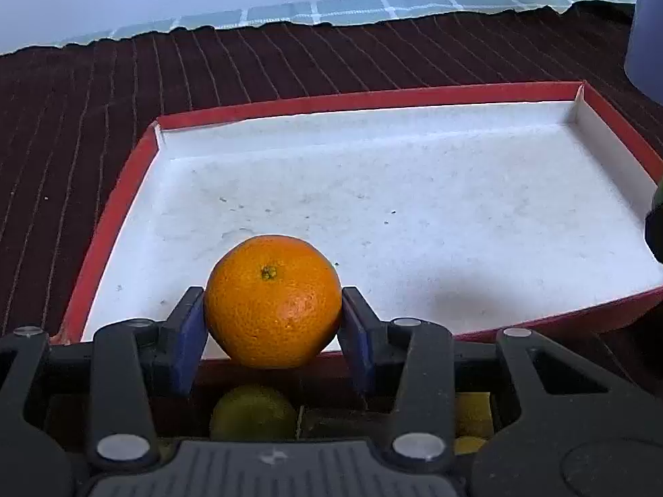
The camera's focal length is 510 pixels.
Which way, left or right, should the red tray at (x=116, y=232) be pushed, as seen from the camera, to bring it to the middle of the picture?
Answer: Right
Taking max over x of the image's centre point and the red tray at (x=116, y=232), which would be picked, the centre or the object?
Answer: The centre
